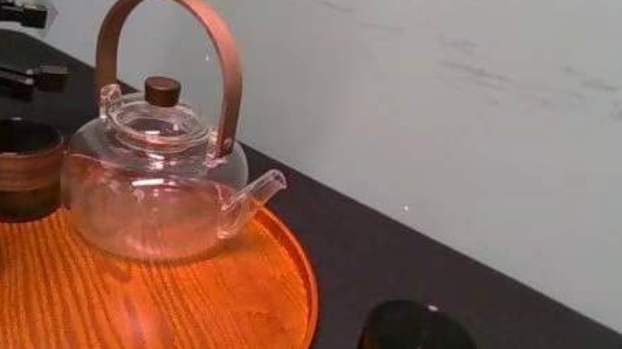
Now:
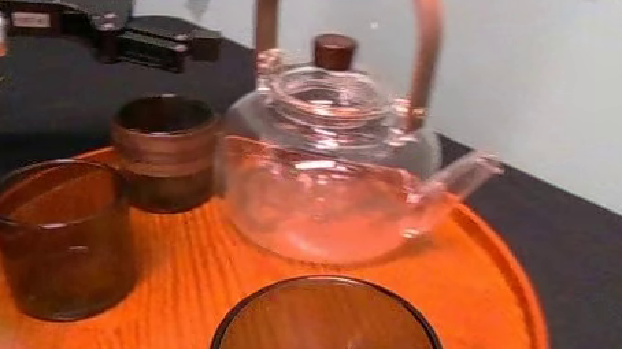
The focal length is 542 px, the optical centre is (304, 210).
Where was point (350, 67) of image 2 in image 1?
[175, 104]
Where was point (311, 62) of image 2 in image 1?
[144, 97]
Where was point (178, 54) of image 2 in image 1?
[27, 86]
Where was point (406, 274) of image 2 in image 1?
[222, 266]
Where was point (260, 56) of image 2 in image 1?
[102, 90]
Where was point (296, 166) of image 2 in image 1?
[132, 182]
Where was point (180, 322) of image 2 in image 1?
[31, 311]
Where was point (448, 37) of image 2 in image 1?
[267, 73]
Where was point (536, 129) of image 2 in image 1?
[334, 151]
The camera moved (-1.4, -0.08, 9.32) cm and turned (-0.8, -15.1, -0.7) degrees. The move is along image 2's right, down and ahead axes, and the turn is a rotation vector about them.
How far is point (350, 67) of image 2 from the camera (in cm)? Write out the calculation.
Same point in image 1: (175, 104)
Lens distortion: small
Corrected for the turn = (175, 104) rotated by (0.8, 15.1, 0.7) degrees = (321, 98)
Shift in y = 98 − 67 = 31 px
Pixels from centre = 98 − 210 = -112 px
Depth = (focal length × move down − pixels from centre × move ahead) ÷ shift = (542 × (-0.08) − (-112) × 9.32) ÷ 31 = (-43.36 − (-1043.84)) ÷ 31 = 1000.48 ÷ 31 = 32.3 cm
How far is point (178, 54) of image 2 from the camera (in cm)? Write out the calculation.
Same point in image 1: (27, 86)
Lens distortion: small
Corrected for the turn = (27, 86) rotated by (0.8, 15.1, 0.7) degrees = (190, 87)
Shift in y = 87 − 54 = 33 px
Pixels from centre = 87 − 210 = -123 px
Depth = (focal length × move down − pixels from centre × move ahead) ÷ shift = (542 × (-0.08) − (-123) × 9.32) ÷ 33 = (-43.36 − (-1146.36)) ÷ 33 = 1103 ÷ 33 = 33.4 cm
